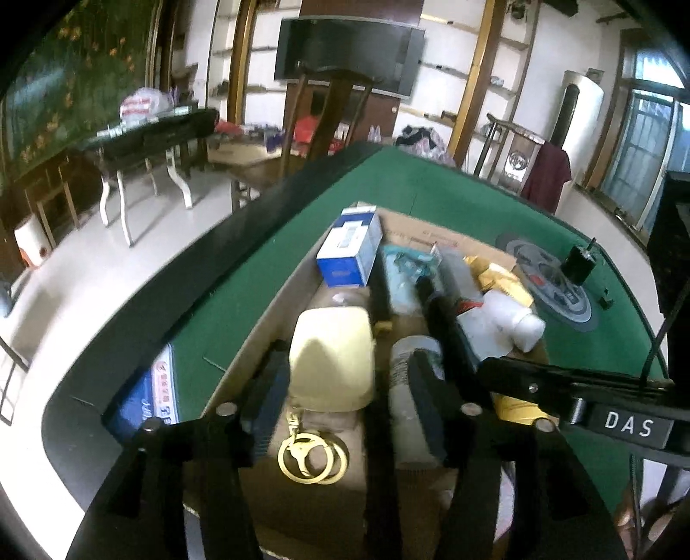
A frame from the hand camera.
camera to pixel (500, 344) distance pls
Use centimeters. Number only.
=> 17.2
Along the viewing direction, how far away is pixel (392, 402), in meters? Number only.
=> 0.131
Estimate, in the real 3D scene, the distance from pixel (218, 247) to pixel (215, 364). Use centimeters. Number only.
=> 12.6
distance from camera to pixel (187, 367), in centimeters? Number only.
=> 14.5
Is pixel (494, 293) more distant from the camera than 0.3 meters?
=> No.
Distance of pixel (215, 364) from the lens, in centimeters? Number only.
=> 15.2
